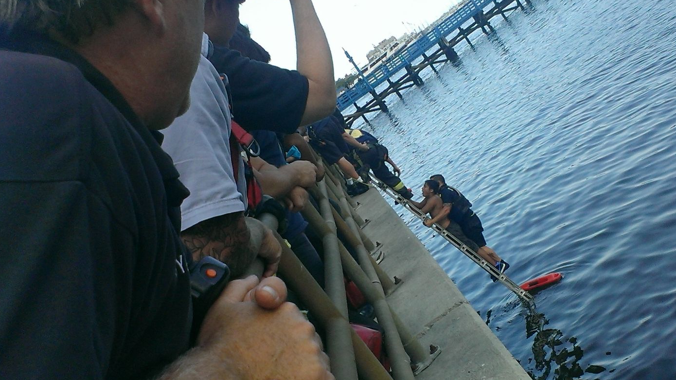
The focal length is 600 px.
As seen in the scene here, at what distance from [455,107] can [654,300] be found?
83.8 ft

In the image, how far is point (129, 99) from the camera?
4.09 feet

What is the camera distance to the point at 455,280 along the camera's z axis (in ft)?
37.8

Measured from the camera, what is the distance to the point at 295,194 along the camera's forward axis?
307 cm

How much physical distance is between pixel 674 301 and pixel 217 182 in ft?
19.8

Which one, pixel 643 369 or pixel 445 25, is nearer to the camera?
pixel 643 369

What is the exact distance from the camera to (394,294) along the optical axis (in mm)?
5522

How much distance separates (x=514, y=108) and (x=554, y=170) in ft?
29.6

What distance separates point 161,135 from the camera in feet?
4.79

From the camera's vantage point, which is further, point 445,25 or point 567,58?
point 445,25

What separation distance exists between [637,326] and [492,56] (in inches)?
1518

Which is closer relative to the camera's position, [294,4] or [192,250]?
[192,250]

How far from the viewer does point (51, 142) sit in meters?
0.85

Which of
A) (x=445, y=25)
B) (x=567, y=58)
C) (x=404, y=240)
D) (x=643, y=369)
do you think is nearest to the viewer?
(x=643, y=369)

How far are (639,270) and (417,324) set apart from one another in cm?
430

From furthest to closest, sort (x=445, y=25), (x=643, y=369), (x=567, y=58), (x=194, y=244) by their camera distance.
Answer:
(x=445, y=25) > (x=567, y=58) > (x=643, y=369) > (x=194, y=244)

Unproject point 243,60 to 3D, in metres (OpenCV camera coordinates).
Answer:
(-0.43, -0.59, 2.79)

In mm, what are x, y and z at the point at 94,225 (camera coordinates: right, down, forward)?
(-346, 51, 868)

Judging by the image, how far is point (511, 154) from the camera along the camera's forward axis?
16.7 meters

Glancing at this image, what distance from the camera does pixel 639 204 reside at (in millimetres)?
9020

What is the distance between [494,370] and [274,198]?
5.34 ft

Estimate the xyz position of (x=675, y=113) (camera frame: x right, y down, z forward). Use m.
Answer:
(6.52, -1.48, 11.24)

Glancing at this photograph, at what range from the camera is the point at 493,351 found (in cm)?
350
